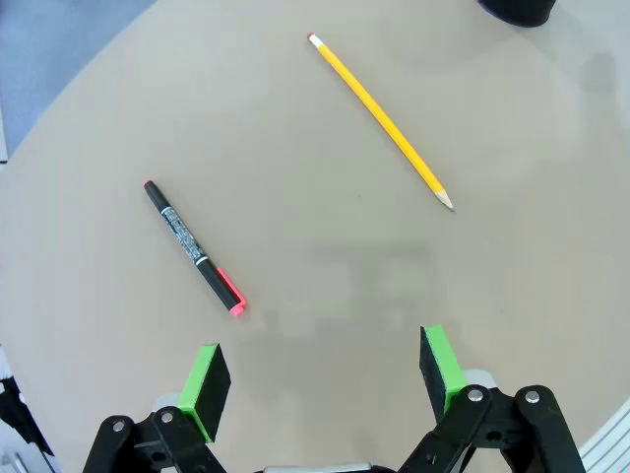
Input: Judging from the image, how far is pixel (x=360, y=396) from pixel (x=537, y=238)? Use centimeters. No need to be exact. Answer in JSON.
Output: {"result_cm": 17}
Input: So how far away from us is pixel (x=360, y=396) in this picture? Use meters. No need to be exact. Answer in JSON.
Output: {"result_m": 0.24}
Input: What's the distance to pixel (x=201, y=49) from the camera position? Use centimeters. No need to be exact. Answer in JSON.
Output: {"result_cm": 29}
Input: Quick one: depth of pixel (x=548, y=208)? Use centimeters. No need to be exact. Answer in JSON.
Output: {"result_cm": 23}
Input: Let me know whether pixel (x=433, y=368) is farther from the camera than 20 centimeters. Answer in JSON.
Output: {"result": false}
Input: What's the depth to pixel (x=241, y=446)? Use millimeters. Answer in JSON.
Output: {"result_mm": 248}
